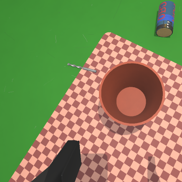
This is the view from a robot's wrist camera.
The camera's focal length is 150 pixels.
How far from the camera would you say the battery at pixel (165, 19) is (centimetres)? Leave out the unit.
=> 26.6
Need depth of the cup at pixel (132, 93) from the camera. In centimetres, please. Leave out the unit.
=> 28.1
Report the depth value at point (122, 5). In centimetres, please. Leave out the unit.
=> 33.3
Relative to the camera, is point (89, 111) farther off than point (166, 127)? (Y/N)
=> Y
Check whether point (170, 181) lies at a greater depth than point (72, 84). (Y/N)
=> N
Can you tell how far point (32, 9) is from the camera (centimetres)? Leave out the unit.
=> 38.9
